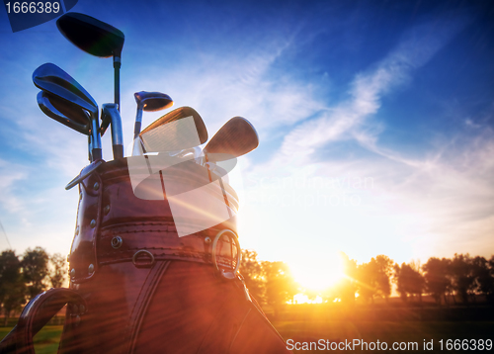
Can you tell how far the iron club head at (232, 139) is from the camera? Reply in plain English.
The iron club head at (232, 139) appears at a camera distance of 44.5 centimeters.

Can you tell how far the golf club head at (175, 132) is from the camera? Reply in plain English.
The golf club head at (175, 132) appears at a camera distance of 46.9 centimeters.

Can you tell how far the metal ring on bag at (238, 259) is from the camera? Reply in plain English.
The metal ring on bag at (238, 259) appears at a camera distance of 42.2 centimeters.

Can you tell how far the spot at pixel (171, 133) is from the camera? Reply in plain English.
The spot at pixel (171, 133) appears at a camera distance of 47.2 centimeters.

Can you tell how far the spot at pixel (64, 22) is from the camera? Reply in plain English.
The spot at pixel (64, 22) appears at a camera distance of 48.1 centimeters.

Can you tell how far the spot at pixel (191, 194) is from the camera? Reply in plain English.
The spot at pixel (191, 194) appears at a camera distance of 40.7 centimeters.

